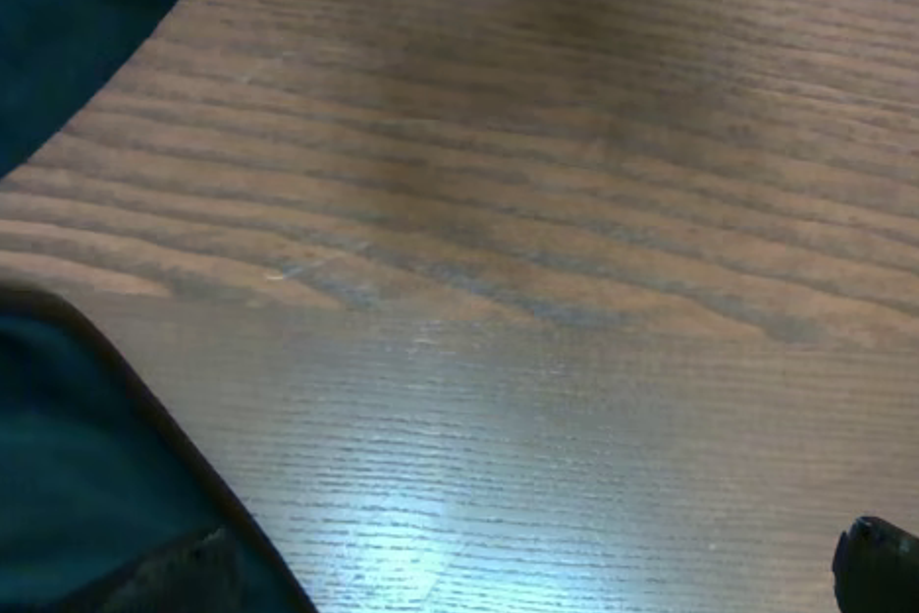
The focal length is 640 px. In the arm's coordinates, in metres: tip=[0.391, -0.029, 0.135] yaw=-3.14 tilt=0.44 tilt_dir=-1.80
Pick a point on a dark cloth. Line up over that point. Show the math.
Dark cloth: at (20, 40)
Where the gripper would land: (494, 407)
Gap right in the image ≈ -0.158 m
Gap up in the image ≈ 0.123 m
Image right, in the arm's axes = (cos(yaw), sin(yaw)) = (cos(-3.14), sin(-3.14)) = (-1.000, -0.002)
Image up, in the arm's axes = (-sin(yaw), cos(yaw)) = (0.002, -1.000)
Move = gap right × image right + gap up × image up = -0.158 × (-1.000, -0.002) + 0.123 × (0.002, -1.000) = (0.158, -0.123) m
Goal = tip + move = (0.391, -0.029) + (0.158, -0.123) = (0.549, -0.152) m
Length of the move = √(0.158² + (-0.123)²) = 0.200 m
Lined up before the move (within 0.02 m)? 0.200 ≥ 0.02, so no
